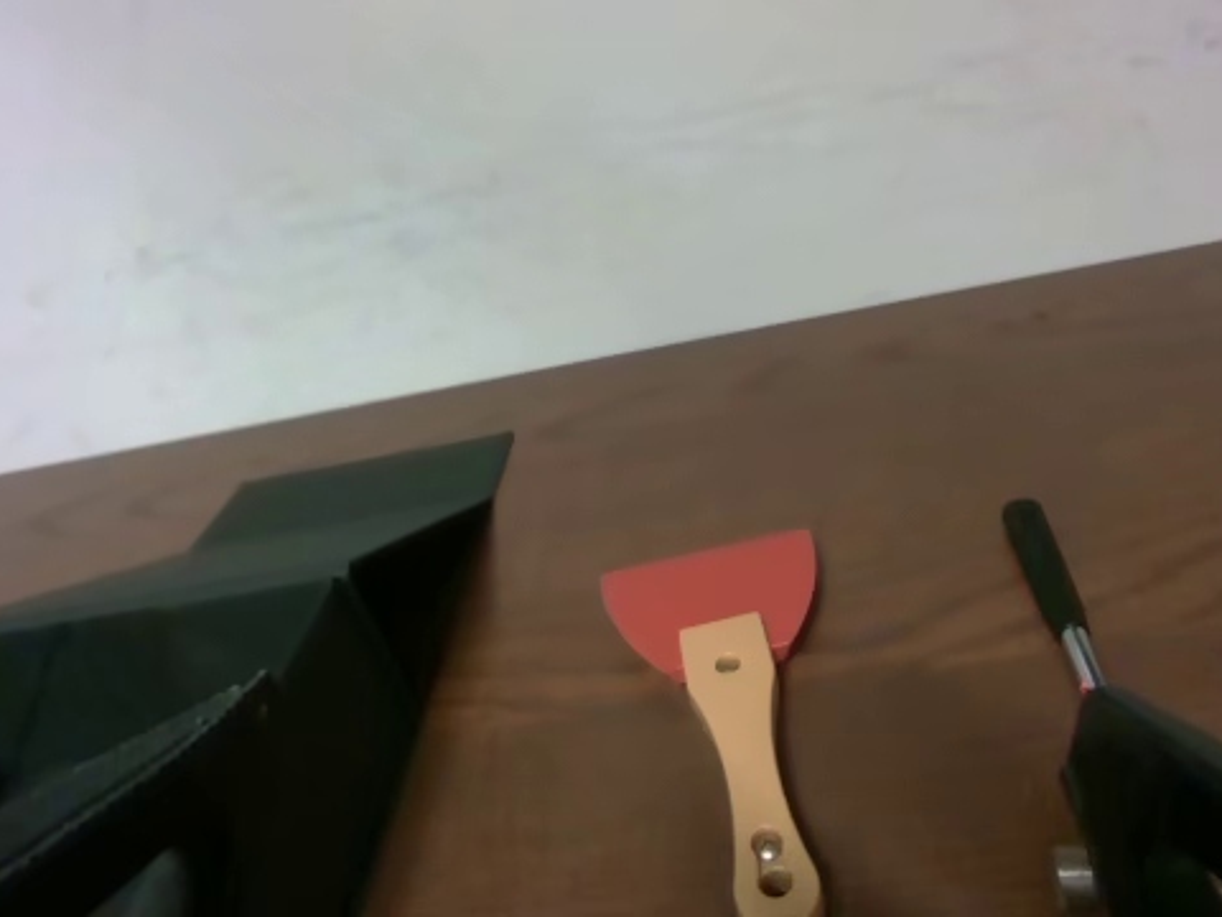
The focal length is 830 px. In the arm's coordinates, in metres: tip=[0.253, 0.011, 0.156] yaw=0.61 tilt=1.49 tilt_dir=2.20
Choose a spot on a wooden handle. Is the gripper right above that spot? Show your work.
Wooden handle: pixel (729, 663)
Going straight down, the gripper lands: below the image
Gap right in the image ≈ -0.014 m
Gap up in the image ≈ 0.173 m
Image right, in the arm's axes = (cos(yaw), sin(yaw)) = (cos(0.61), sin(0.61)) = (0.820, 0.573)
Image up, in the arm's axes = (-sin(yaw), cos(yaw)) = (-0.573, 0.820)
Move = gap right · image right + gap up · image up = -0.014 · (0.820, 0.573) + 0.173 · (-0.573, 0.820) = (-0.111, 0.134) m
Target = tip + move = (0.253, 0.011) + (-0.111, 0.134) = (0.142, 0.145) m
Length of the move = √((-0.111)² + 0.134²) = 0.174 m
Lined up (within 0.02 m)? 0.174 ≥ 0.02, so no
